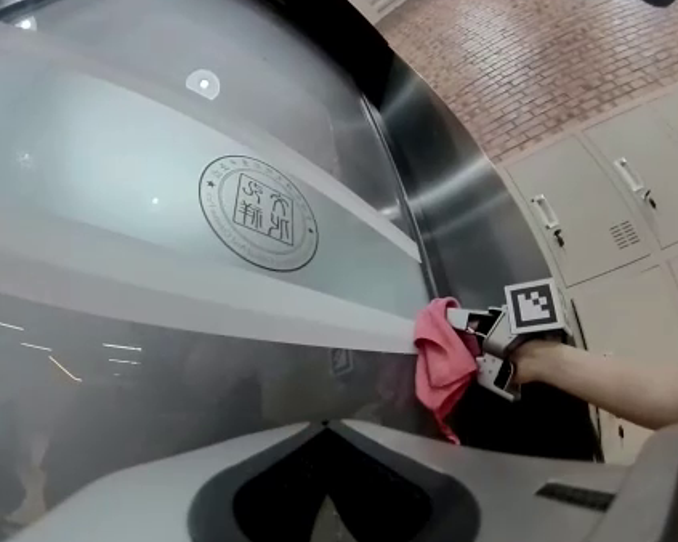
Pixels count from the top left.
**Question:** Tell me if the surface at (467,380) is farther away than the surface at (374,185). Reply YES or NO.
**Answer:** NO.

**Question:** Can you tell how far the surface at (300,395) is from the camera in mm? Reply in plain English.
**Answer:** The surface at (300,395) lies at roughly 155 mm from the camera.

**Question:** Would the surface at (516,343) be more than 200 mm from the camera in this shot? Reply YES or NO.
**Answer:** YES.

**Question:** How far back from the lens is the surface at (127,276) in mm? Reply in plain English.
**Answer:** The distance between the camera and the surface at (127,276) comes out to 102 mm.

**Question:** Which of the surface at (406,105) and the surface at (98,201) is the camera farther from? Reply in plain English.
**Answer:** Between the surface at (406,105) and the surface at (98,201), the one lying at greater depth is the surface at (406,105).

